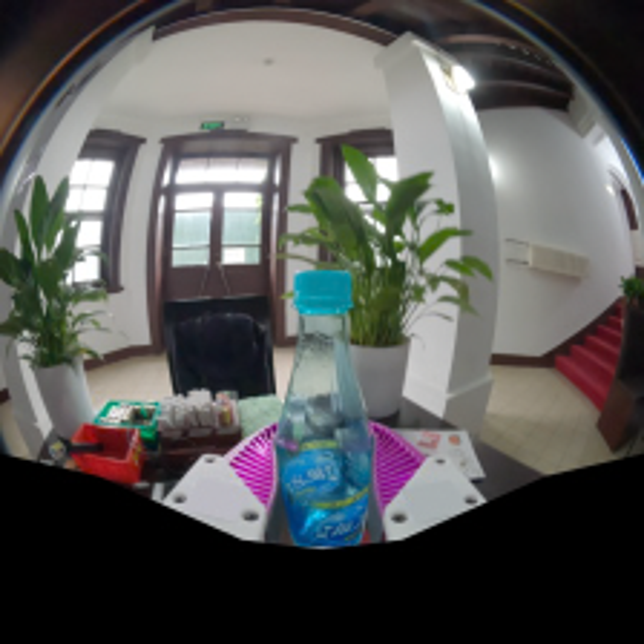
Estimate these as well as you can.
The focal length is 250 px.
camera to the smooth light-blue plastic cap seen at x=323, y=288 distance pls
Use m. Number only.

0.10

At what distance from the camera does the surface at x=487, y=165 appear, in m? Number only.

0.97

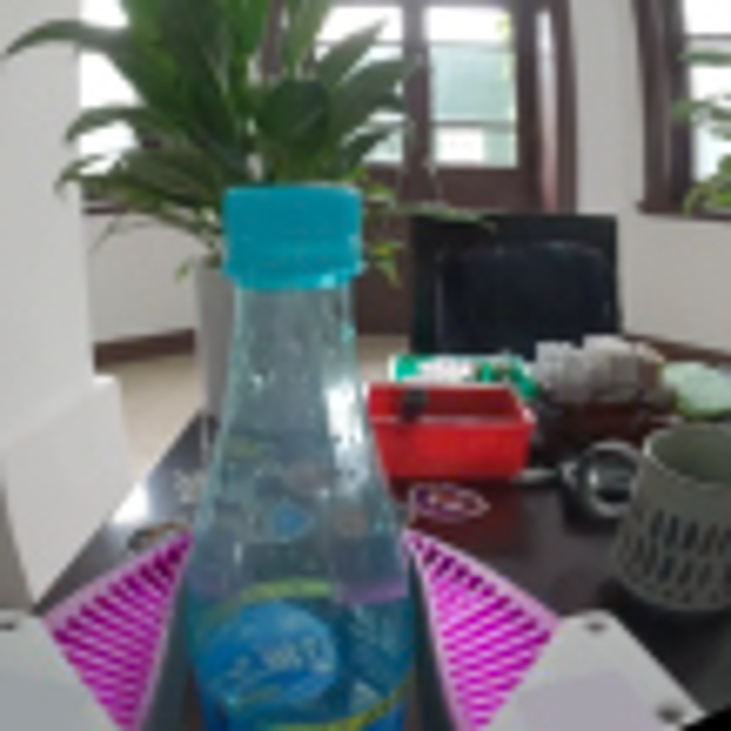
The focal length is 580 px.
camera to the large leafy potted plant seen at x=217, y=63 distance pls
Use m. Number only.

0.40

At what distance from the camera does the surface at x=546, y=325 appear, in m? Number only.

1.03

